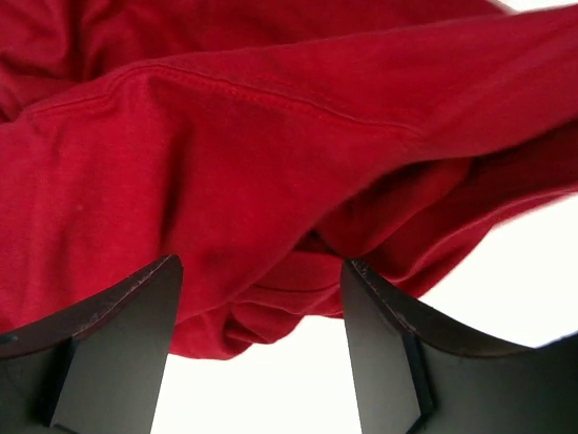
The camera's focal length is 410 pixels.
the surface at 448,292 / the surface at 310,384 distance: 103 mm
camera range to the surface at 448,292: 253 mm
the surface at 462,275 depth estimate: 252 mm
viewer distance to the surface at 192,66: 133 mm
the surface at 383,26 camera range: 212 mm
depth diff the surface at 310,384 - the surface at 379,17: 49 mm
